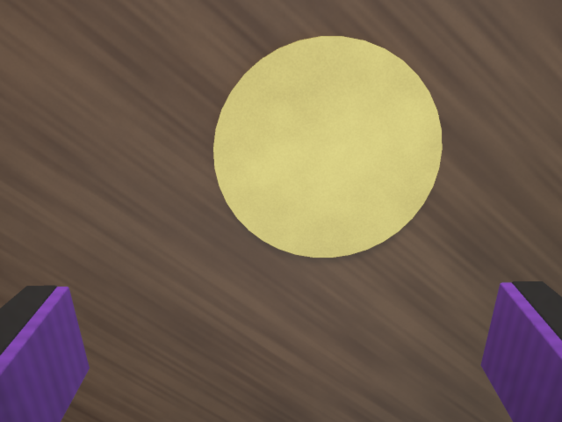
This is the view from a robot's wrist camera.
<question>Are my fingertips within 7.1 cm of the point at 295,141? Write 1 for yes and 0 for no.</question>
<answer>0</answer>
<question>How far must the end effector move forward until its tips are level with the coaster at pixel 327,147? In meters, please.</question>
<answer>0.091</answer>
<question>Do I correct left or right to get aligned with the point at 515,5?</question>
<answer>right</answer>
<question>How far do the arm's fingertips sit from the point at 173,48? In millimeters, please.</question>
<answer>113</answer>
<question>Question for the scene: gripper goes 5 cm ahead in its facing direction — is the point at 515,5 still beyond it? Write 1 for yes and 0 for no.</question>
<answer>1</answer>
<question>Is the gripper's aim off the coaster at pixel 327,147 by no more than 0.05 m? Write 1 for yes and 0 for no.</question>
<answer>1</answer>
